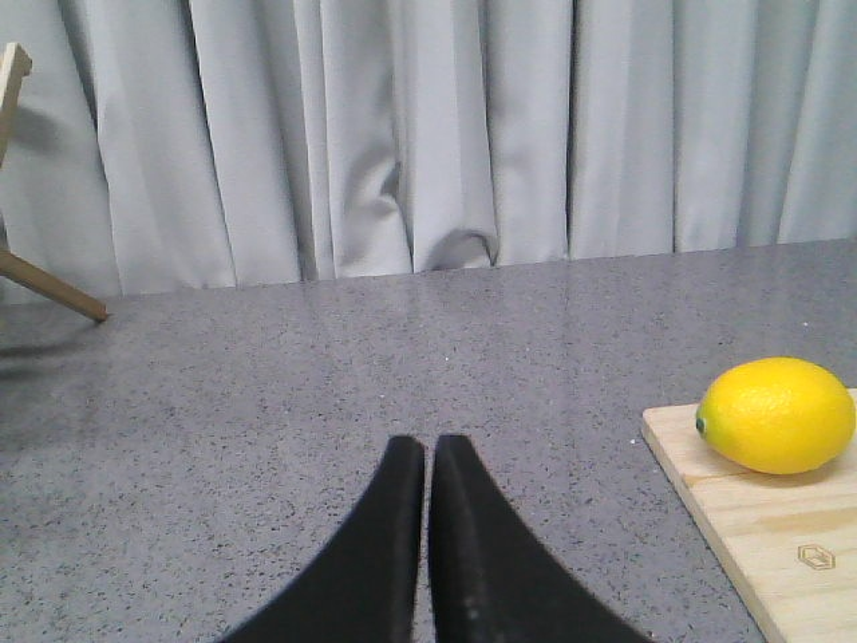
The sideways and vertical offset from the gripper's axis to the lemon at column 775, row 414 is 189 mm right and 113 mm down.
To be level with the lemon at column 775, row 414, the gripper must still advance 212 mm.
